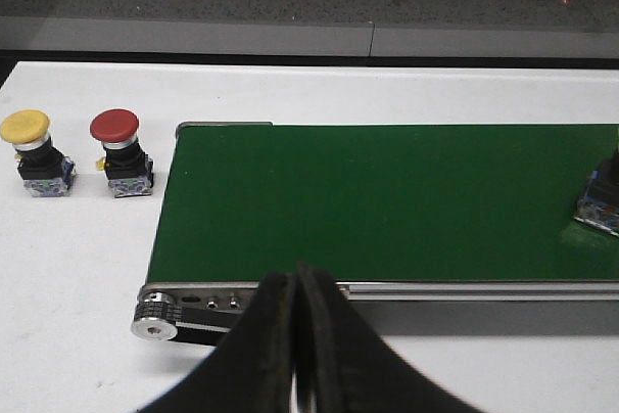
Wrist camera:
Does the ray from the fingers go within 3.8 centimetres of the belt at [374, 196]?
nope
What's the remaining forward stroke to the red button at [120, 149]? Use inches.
approx. 11.9 inches
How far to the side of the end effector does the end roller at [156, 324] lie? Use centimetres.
left: 7.8 centimetres
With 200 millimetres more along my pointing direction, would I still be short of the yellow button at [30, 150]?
yep
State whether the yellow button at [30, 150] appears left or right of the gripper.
left
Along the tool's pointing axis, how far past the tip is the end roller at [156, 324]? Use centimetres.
approx. 15.7 centimetres
